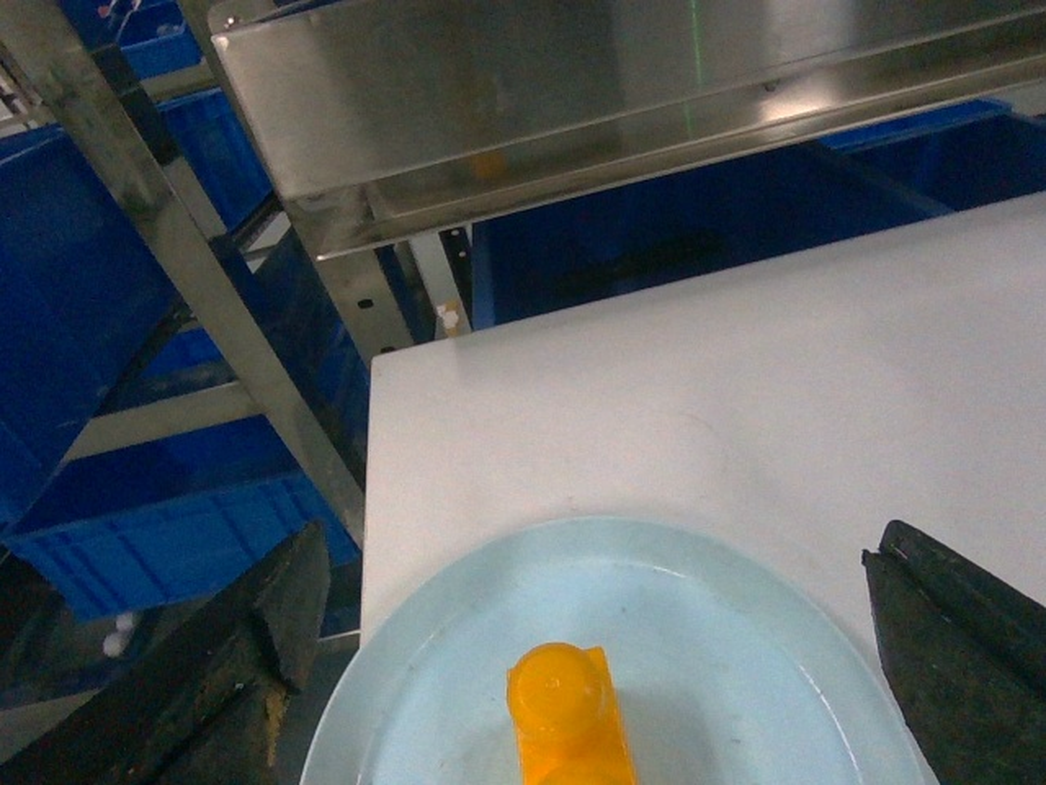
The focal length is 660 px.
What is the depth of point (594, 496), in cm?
28.9
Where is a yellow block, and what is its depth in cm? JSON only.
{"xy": [571, 720], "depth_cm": 16.6}
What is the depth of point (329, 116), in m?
0.271
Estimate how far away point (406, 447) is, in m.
0.332
